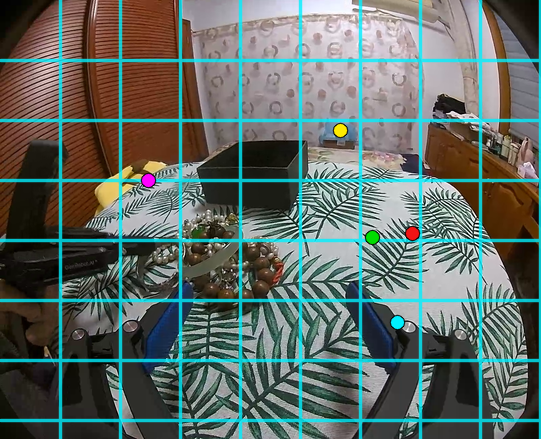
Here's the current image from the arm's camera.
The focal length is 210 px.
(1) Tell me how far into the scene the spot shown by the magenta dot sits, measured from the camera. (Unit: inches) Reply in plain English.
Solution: The scene depth at the spot shown by the magenta dot is 17.0 inches.
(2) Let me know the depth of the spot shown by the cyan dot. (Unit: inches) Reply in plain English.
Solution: The spot shown by the cyan dot appears at a camera distance of 2.8 inches.
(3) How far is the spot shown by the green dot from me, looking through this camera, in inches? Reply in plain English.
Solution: The range from the camera to the spot shown by the green dot is 7.9 inches.
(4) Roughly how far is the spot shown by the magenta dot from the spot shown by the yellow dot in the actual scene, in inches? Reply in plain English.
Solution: The Euclidean distance from the spot shown by the magenta dot to the spot shown by the yellow dot measures 72.4 inches.
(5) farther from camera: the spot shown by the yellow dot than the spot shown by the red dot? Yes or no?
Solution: yes
